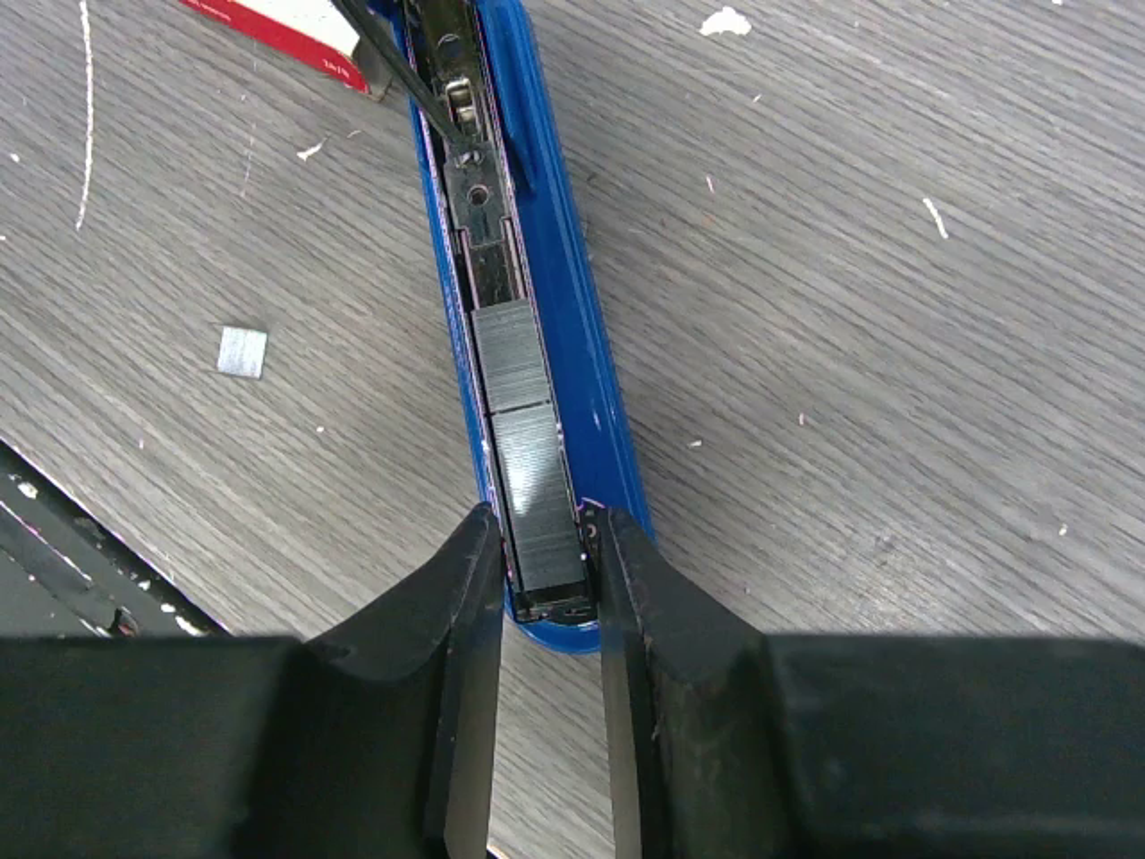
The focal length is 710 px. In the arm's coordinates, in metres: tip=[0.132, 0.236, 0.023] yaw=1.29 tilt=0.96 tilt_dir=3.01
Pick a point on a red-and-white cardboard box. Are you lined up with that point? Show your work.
Red-and-white cardboard box: at (308, 31)
Spot straight below the gripper: (552, 521)
Offset right in the image: about -0.057 m
Offset up in the image: about 0.115 m
Image right, in the arm's axes = (cos(yaw), sin(yaw)) = (cos(1.29), sin(1.29)) = (0.277, 0.961)
Image up, in the arm's axes = (-sin(yaw), cos(yaw)) = (-0.961, 0.277)
Move = offset right * image right + offset up * image up = -0.057 * (0.277, 0.961) + 0.115 * (-0.961, 0.277) = (-0.126, -0.023) m
Goal = tip + move = (0.132, 0.236) + (-0.126, -0.023) = (0.006, 0.213) m
Distance to move = sqrt((-0.126)^2 + (-0.023)^2) = 0.128 m
Lined up (within 0.02 m)? 0.128 >= 0.02, so no
